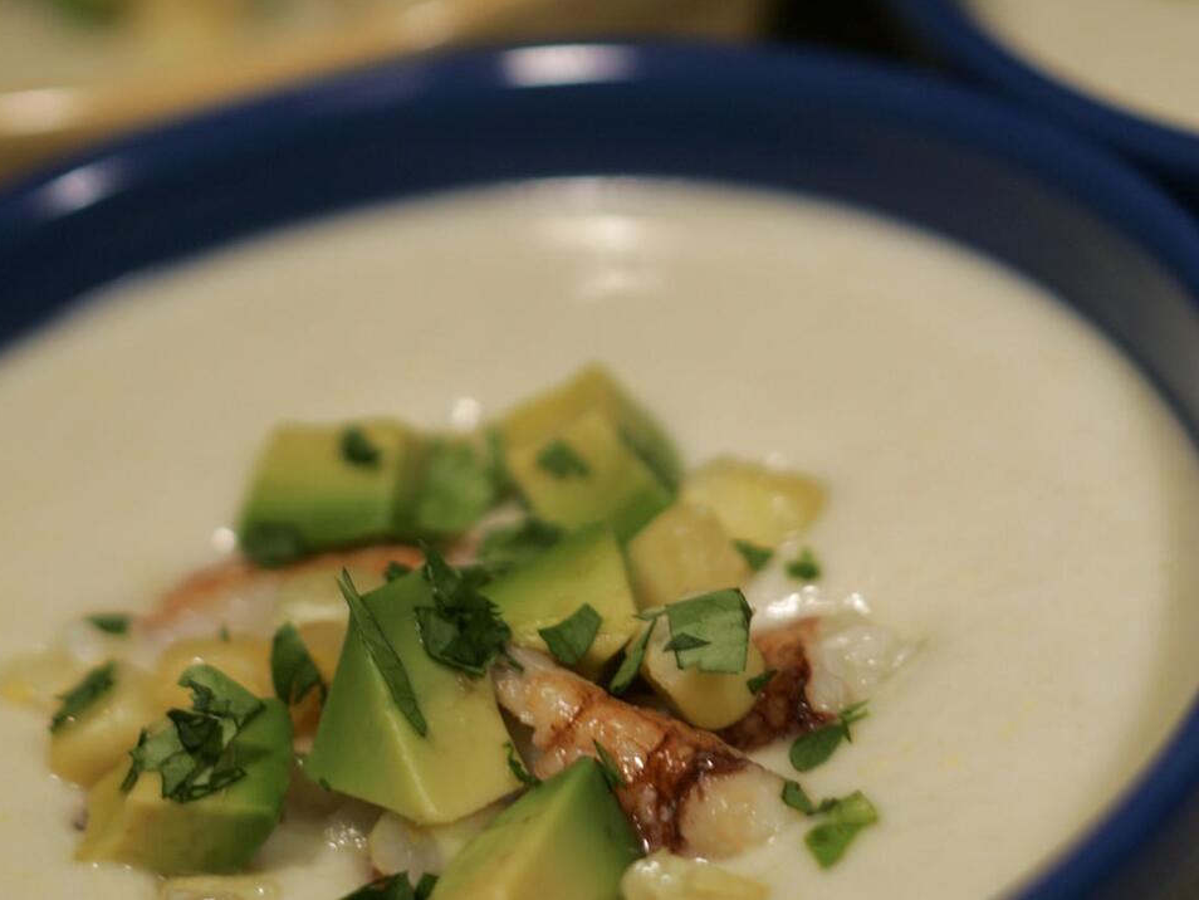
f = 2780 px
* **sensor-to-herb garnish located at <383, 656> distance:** 23 cm
